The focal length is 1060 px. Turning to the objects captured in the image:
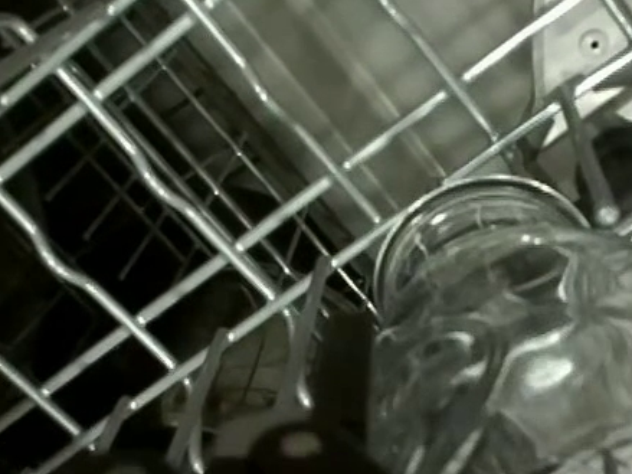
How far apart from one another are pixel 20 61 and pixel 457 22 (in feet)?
1.470

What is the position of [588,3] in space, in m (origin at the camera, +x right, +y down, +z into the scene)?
(0.077, -0.066, 0.293)

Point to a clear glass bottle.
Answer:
(537, 345)

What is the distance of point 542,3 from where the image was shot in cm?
29.7

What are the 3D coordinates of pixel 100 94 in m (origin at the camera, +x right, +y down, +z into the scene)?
(-0.059, -0.039, 0.300)

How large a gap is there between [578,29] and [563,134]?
30mm

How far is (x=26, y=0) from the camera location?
1.962 ft

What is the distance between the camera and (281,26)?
2.333 ft

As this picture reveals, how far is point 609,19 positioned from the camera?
0.294 metres

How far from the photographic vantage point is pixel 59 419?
13.93 inches

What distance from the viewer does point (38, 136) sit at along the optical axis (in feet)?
1.001

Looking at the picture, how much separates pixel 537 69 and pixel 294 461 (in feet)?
0.700

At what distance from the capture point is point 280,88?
72.6cm

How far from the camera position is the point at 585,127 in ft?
0.921
